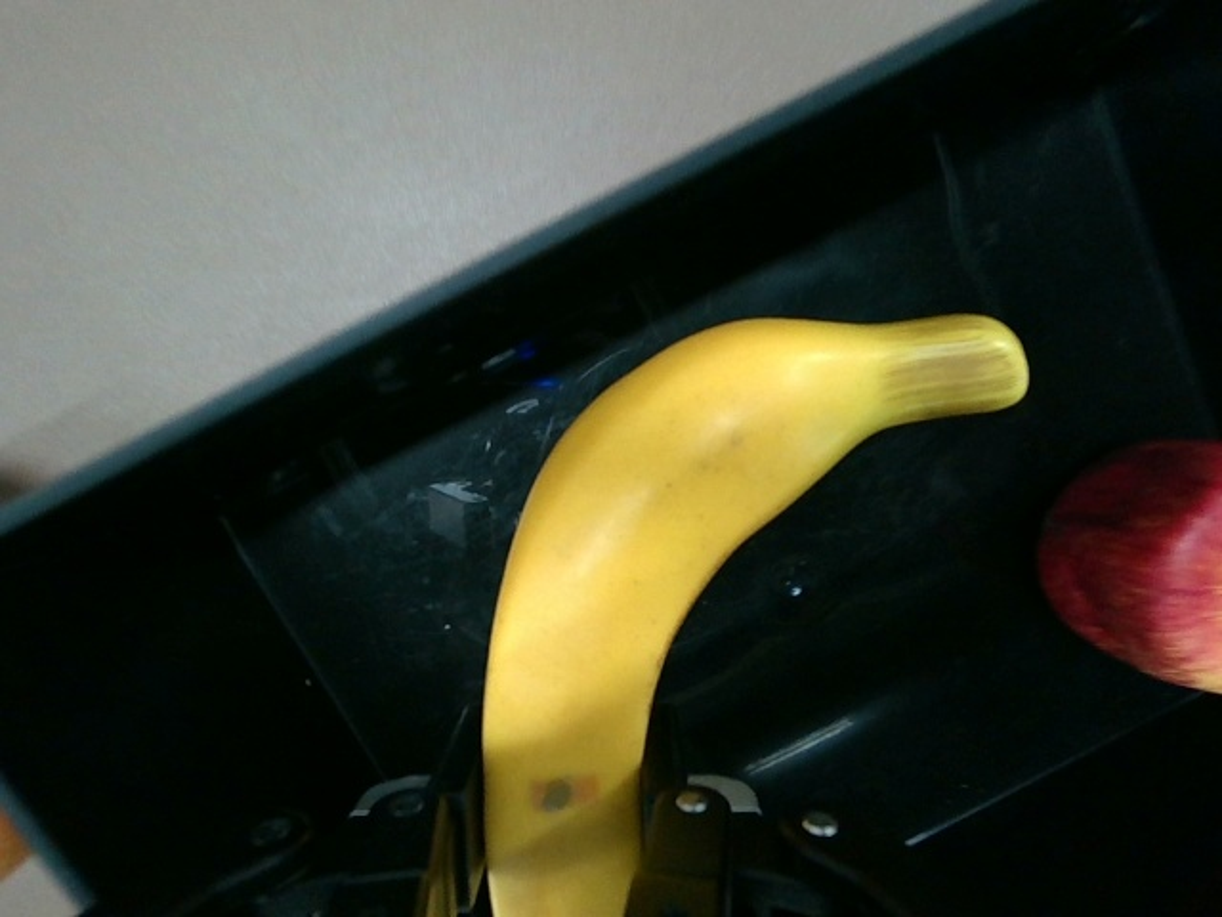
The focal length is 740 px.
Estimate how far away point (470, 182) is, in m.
0.22
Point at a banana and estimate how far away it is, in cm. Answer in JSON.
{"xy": [715, 434], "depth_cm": 12.1}
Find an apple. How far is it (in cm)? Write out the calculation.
Location: (1131, 539)
Opposite edges: (1129, 447), (1129, 663)
Span in pixels = 663 − 447 = 216 px
Real span ≈ 6.3 cm
Distance from the camera = focal length × real span / span in pixels = 740 × 6.3 / 216 = 21.6 cm
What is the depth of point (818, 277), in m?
0.23
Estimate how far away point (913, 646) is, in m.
0.25
